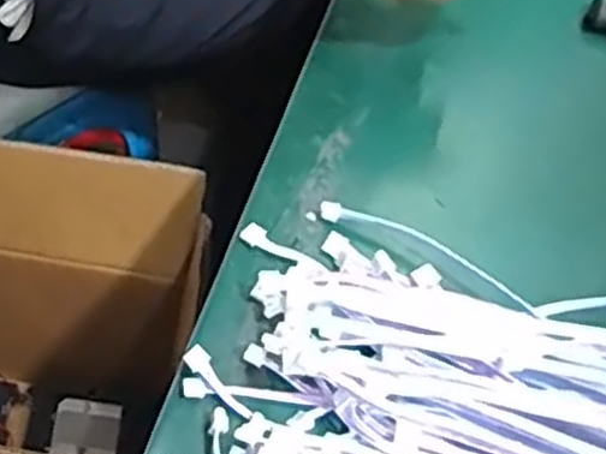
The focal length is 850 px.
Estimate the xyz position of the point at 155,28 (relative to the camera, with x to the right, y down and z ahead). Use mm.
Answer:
(-134, -179, 766)

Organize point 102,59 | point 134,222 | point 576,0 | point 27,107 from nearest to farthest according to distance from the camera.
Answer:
point 576,0 → point 134,222 → point 102,59 → point 27,107

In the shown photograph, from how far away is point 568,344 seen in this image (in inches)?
16.82

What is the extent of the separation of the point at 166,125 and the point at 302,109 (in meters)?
0.770

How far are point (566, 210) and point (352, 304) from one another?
15.7 centimetres

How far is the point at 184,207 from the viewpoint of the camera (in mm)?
683

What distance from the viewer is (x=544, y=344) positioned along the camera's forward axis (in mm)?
428

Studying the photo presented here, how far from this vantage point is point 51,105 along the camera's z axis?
881 mm

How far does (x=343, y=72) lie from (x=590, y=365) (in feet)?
0.737

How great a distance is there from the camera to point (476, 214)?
0.517 m

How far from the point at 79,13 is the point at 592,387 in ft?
1.727

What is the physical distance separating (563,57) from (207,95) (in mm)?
739

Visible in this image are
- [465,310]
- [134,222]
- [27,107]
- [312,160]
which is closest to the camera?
[465,310]

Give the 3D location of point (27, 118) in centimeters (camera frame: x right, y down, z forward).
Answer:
(-29.2, -11.8, 87.3)

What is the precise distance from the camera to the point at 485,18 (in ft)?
1.933

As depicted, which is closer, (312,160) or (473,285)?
(473,285)

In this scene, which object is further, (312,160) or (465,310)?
(312,160)

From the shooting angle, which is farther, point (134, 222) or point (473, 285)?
point (134, 222)

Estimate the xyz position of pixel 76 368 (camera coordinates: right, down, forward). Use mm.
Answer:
(-245, 154, 891)

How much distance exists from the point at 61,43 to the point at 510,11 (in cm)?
38.1

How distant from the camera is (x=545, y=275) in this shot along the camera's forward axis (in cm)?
49.5

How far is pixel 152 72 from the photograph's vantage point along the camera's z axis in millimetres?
807

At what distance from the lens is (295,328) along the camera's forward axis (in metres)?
0.434
